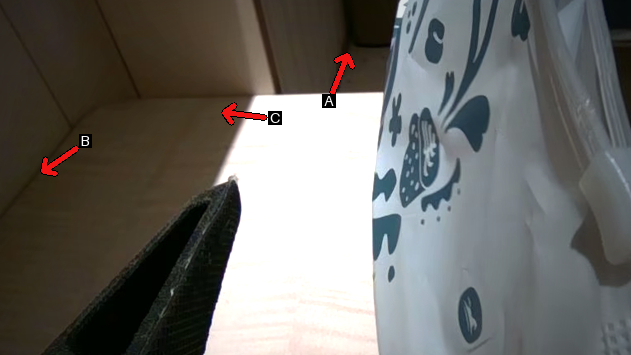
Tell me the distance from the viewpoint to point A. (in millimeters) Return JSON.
{"estimate_mm": 1988}
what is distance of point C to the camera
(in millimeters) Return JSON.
{"estimate_mm": 474}
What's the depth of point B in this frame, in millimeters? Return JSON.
{"estimate_mm": 446}
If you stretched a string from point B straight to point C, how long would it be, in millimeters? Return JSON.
{"estimate_mm": 144}
